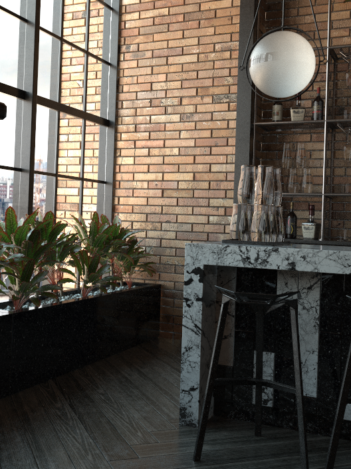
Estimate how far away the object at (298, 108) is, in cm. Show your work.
Opposite edges: (298, 94), (298, 122)
True size ~ 22.1 cm
Size in the image = 122 - 94 = 28 px
Focal length ~ 590 px
Distance from the camera = focal length * true size / size in the image = 590 * 22.1 / 28 = 465.7 cm
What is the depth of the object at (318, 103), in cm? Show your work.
Opposite edges: (318, 86), (318, 120)
True size ~ 27.2 cm
Size in the image = 120 - 86 = 34 px
Distance from the camera = focal length * true size / size in the image = 590 * 27.2 / 34 = 472.0 cm
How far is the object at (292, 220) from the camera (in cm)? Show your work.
Opposite edges: (292, 201), (290, 238)
True size ~ 30.2 cm
Size in the image = sqrt((292 - 290)**2 + (238 - 201)**2) = 37 px
Distance from the camera = focal length * true size / size in the image = 590 * 30.2 / 37 = 481.6 cm
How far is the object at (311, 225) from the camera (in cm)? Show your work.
Opposite edges: (312, 204), (309, 239)
True size ~ 28.2 cm
Size in the image = sqrt((312 - 309)**2 + (239 - 204)**2) = 35 px
Distance from the camera = focal length * true size / size in the image = 590 * 28.2 / 35 = 475.4 cm
